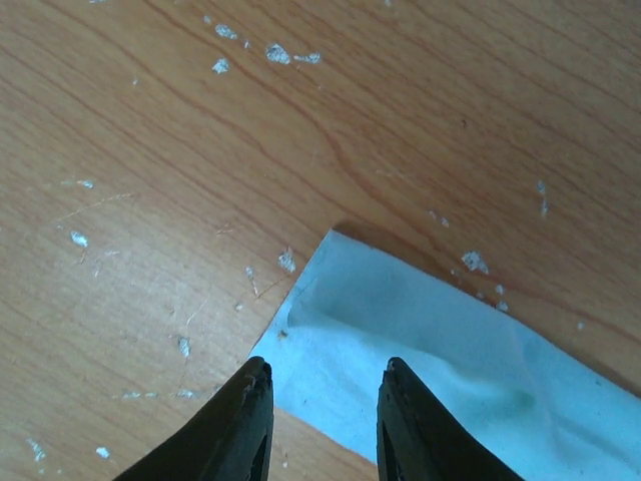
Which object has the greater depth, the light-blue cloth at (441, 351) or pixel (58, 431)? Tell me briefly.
Farther: pixel (58, 431)
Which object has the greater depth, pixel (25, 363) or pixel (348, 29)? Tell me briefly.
Farther: pixel (25, 363)
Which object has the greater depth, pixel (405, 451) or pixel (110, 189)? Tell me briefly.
Farther: pixel (110, 189)
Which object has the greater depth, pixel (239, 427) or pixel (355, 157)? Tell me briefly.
Farther: pixel (355, 157)
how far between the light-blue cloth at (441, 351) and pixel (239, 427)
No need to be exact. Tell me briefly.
Around 6 centimetres.
